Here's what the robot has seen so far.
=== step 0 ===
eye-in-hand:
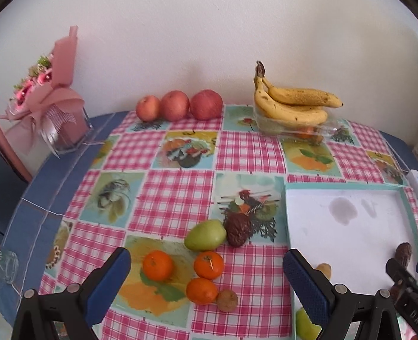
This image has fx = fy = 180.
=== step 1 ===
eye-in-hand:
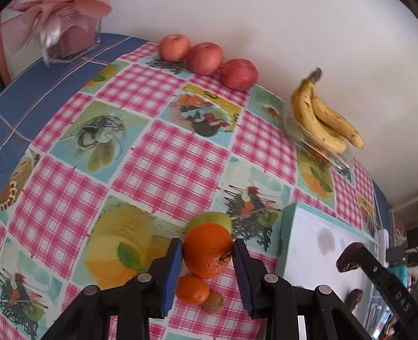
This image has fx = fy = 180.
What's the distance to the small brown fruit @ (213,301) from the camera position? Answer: 15.3 cm
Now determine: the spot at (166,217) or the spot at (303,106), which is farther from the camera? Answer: the spot at (303,106)
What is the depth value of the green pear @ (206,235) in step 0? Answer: 20.6 cm
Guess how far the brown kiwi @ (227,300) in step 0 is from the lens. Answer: 16.0 cm
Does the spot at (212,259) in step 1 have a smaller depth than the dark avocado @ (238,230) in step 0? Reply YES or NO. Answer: YES
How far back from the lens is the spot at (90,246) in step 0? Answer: 23.4 cm
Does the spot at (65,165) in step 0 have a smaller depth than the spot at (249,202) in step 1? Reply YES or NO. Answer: NO
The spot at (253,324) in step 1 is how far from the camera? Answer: 16.7 cm
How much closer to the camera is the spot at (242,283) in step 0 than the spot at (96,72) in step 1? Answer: 9.1 cm
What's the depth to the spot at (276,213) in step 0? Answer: 25.2 cm
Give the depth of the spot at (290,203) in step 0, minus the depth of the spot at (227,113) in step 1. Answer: -5.9 cm
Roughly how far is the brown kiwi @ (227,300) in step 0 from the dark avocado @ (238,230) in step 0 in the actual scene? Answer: 8.6 cm
